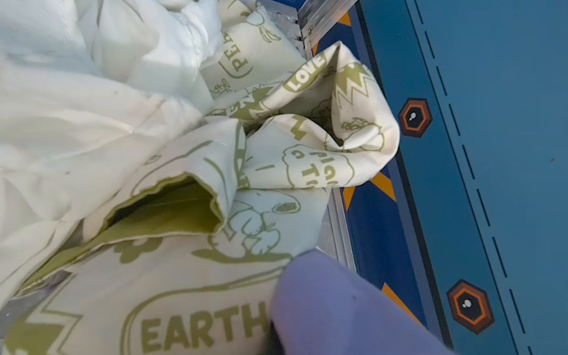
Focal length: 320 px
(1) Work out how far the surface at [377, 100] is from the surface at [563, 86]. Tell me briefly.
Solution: Around 0.218 m.
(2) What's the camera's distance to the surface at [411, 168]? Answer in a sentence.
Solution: That's 0.379 m.
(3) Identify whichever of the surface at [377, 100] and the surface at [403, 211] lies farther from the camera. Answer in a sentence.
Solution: I think the surface at [403, 211].
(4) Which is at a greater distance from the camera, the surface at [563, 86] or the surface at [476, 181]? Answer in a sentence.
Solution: The surface at [476, 181], it's more distant.
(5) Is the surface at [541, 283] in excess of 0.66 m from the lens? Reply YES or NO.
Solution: NO
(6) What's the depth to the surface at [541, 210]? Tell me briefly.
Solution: Somewhere near 0.270 m.
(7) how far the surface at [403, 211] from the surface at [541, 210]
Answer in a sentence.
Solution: They're about 0.144 m apart.
